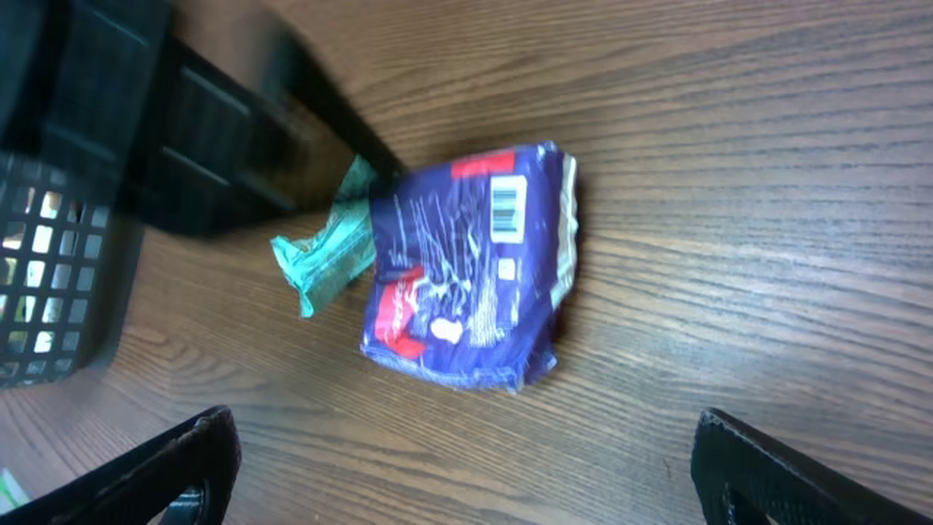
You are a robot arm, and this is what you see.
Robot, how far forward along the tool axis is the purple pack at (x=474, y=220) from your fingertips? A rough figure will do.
17 cm.

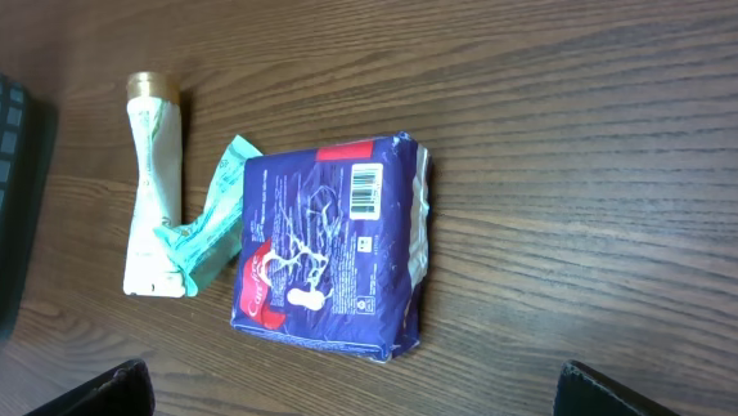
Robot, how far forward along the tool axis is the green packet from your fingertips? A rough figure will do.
23 cm.

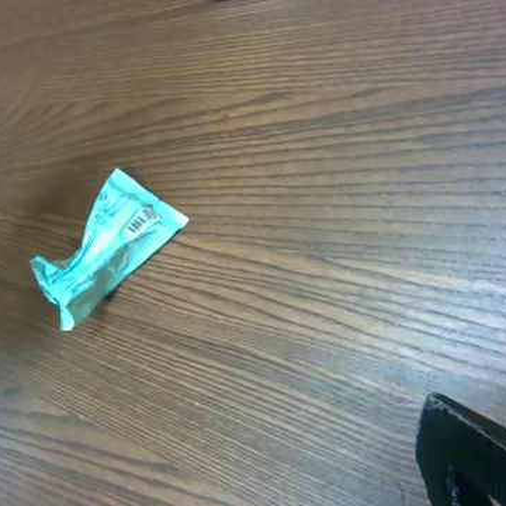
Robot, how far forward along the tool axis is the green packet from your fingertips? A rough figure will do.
26 cm.

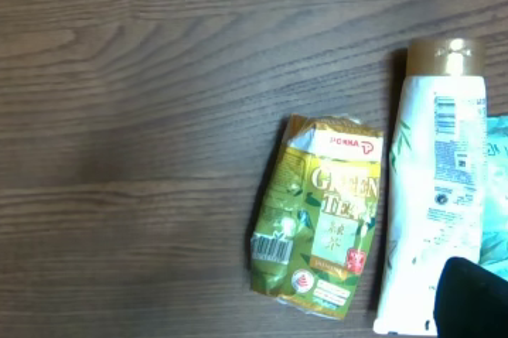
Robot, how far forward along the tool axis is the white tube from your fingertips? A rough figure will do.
19 cm.

